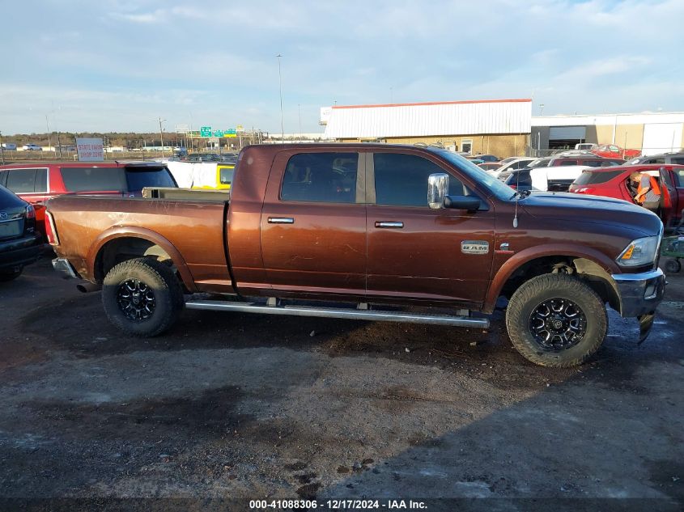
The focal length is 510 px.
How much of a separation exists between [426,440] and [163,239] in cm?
330

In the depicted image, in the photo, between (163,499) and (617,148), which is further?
(617,148)

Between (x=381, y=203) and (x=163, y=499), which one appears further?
(x=381, y=203)

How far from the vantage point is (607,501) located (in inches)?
111

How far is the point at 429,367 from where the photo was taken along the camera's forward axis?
184 inches

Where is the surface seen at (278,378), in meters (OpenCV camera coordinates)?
(-0.56, 1.07, 4.46)

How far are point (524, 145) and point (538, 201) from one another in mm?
39854

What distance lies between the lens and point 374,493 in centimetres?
289

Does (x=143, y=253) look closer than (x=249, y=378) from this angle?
No

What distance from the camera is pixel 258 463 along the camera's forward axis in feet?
10.5

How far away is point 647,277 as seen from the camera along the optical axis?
442 cm

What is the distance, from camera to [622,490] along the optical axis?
2.93 meters

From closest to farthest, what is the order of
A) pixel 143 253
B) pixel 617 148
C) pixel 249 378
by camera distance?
1. pixel 249 378
2. pixel 143 253
3. pixel 617 148

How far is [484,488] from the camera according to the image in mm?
2939

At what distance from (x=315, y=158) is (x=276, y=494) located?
3.18 m

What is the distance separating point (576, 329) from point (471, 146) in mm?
40070

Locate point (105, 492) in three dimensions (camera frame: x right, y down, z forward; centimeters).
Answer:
(-135, 136, 292)

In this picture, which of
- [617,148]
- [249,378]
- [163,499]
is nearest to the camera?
[163,499]

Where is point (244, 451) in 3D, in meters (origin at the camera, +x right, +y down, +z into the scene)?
(-0.63, 1.28, 3.33)

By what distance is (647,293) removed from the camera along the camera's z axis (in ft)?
14.5

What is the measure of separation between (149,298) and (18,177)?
6.31 metres

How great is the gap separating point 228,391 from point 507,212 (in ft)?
9.42

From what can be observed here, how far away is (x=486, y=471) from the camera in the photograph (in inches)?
122
